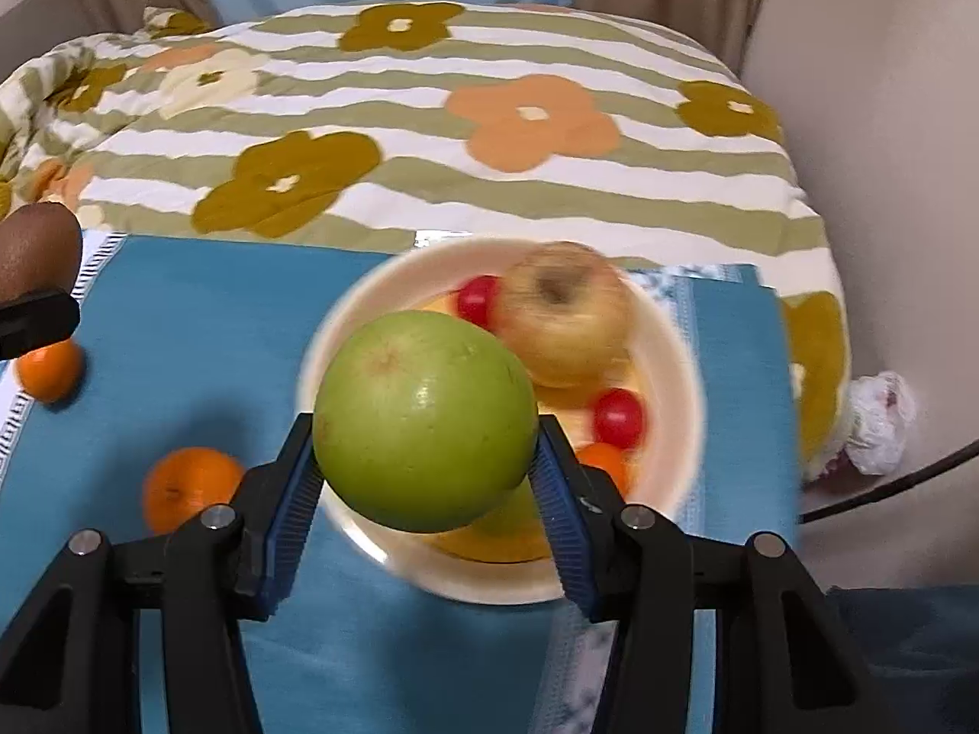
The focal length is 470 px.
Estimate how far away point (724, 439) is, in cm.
21.5
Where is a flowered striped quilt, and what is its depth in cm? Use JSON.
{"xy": [423, 153], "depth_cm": 66.0}
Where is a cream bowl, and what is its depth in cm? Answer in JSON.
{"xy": [675, 367], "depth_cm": 21.9}
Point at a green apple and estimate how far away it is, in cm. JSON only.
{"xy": [423, 420], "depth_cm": 8.6}
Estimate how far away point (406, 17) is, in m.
0.941
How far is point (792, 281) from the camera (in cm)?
46.0
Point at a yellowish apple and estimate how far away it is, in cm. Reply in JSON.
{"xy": [561, 313], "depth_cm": 20.4}
